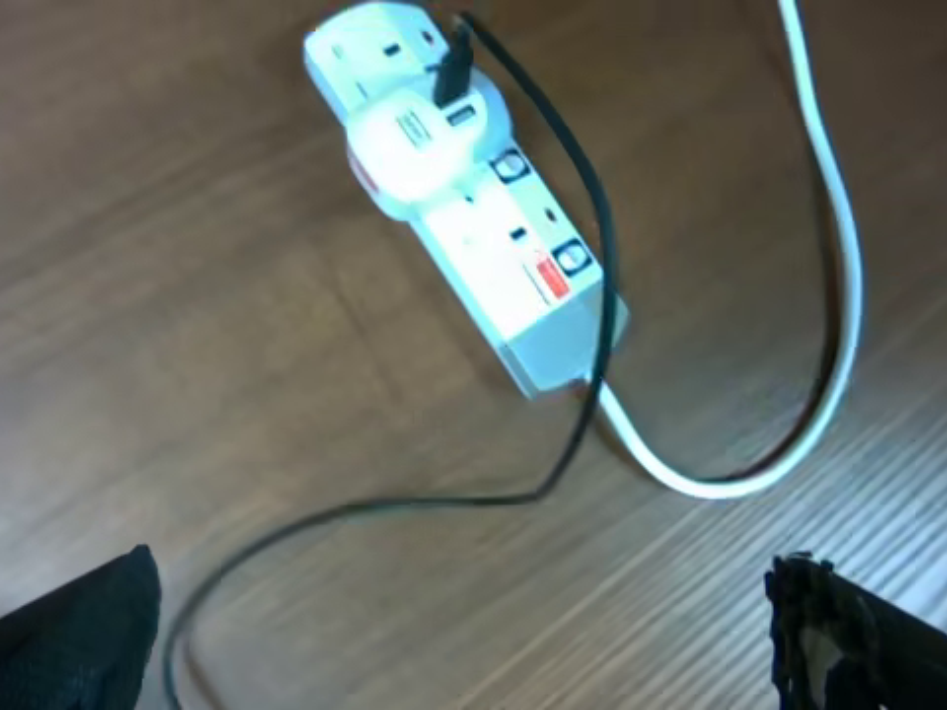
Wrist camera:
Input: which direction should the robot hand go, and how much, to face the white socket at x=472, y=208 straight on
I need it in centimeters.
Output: right 0.1, up 0.8
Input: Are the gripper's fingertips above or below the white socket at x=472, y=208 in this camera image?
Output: below
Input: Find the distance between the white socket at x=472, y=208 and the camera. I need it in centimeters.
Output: 30.0
